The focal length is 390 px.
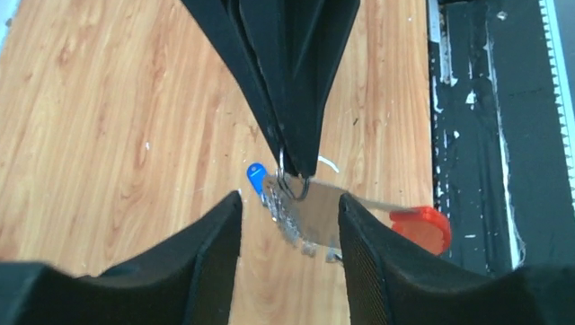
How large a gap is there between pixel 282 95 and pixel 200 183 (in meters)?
0.361

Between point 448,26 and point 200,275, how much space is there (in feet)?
1.481

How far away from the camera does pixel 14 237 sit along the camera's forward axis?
529 mm

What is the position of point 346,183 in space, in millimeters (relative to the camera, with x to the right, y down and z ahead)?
(63, 22, 419)

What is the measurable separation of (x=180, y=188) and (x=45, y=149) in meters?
0.245

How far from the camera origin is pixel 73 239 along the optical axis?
0.500 m

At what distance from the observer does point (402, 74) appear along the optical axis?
439mm

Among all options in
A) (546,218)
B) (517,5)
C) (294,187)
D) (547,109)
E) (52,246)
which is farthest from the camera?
(52,246)

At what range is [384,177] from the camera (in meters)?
0.408

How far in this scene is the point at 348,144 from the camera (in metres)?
0.432

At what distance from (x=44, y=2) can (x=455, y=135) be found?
722mm

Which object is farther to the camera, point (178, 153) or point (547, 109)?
point (178, 153)

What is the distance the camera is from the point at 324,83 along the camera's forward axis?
0.497 ft

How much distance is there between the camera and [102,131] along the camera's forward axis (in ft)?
1.783

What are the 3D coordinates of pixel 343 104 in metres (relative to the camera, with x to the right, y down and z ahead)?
(0.065, -0.067, 0.448)

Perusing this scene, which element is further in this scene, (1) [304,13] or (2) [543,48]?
(2) [543,48]

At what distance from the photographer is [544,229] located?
0.348 meters

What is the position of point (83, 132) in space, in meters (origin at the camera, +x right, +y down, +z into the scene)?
(-0.292, -0.043, 0.553)

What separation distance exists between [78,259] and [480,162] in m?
0.480

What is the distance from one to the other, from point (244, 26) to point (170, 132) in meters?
0.412

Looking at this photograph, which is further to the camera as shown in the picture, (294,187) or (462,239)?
(462,239)

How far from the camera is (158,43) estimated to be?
567mm

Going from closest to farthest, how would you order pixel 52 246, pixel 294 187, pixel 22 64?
pixel 294 187
pixel 52 246
pixel 22 64
